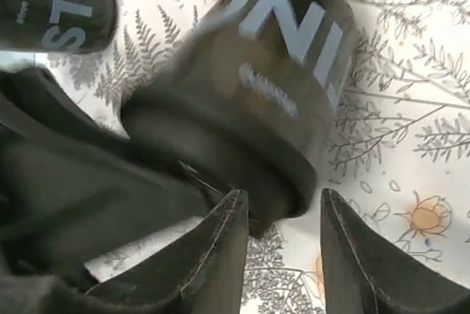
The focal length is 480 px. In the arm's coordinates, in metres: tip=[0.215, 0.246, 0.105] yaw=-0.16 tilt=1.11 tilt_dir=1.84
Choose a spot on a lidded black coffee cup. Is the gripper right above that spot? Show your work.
Lidded black coffee cup: at (264, 76)
Going straight down, the gripper lands at: (413, 194)
Offset right in the image ≈ -0.018 m
Offset up in the image ≈ 0.044 m
Image right, in the arm's axes = (cos(yaw), sin(yaw)) = (cos(-0.16), sin(-0.16)) = (0.987, -0.159)
Image up, in the arm's axes = (-sin(yaw), cos(yaw)) = (0.159, 0.987)
Move = offset right × image right + offset up × image up = -0.018 × (0.987, -0.159) + 0.044 × (0.159, 0.987) = (-0.011, 0.046) m
Goal = tip + move = (0.215, 0.246) + (-0.011, 0.046) = (0.204, 0.292) m
Length of the move = √((-0.011)² + 0.046²) = 0.047 m
Lined up (within 0.02 m)? 0.047 ≥ 0.02, so no
